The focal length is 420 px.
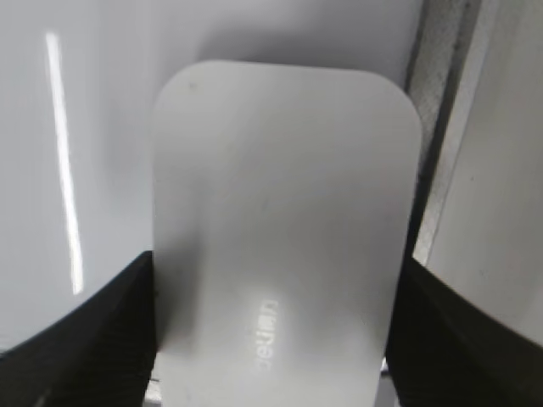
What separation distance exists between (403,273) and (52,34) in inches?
5.13

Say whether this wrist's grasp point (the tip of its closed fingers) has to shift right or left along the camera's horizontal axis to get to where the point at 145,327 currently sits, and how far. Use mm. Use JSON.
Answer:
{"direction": "left", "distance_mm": 29}

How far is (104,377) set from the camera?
7.7 centimetres

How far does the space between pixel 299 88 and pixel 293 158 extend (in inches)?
0.63

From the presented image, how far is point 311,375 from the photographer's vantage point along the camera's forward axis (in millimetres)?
108

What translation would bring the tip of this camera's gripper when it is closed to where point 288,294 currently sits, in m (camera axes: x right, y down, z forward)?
(0.005, 0.001, -0.018)

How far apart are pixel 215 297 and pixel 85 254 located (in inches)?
3.52

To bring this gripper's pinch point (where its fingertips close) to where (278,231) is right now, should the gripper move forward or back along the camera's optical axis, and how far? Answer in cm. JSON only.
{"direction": "back", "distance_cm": 2.1}

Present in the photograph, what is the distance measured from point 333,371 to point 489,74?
9.7cm

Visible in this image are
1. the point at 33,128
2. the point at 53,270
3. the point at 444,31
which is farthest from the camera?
the point at 53,270

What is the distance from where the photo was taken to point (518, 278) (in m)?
0.15

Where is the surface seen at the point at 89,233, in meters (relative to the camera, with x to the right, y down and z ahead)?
(-0.073, 0.018, 0.166)

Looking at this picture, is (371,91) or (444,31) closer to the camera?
(371,91)

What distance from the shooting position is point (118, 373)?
84mm

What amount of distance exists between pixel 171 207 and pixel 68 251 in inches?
3.65

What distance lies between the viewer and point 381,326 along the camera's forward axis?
104 mm

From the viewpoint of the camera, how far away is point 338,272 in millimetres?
100

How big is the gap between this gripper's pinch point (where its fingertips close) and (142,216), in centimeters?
6.3

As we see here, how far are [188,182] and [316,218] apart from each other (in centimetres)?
3.2

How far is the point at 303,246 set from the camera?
0.10m

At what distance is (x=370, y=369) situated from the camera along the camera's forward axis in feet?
0.35

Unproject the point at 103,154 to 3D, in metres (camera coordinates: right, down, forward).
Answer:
(-0.062, -0.012, 0.152)

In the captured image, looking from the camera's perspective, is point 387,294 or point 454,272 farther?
point 454,272

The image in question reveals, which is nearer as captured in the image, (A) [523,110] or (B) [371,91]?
(B) [371,91]

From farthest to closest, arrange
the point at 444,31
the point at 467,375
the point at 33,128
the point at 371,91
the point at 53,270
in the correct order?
the point at 53,270, the point at 33,128, the point at 444,31, the point at 371,91, the point at 467,375

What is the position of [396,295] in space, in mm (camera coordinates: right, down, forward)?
(30, 26, 101)

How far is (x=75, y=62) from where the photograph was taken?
14.0 centimetres
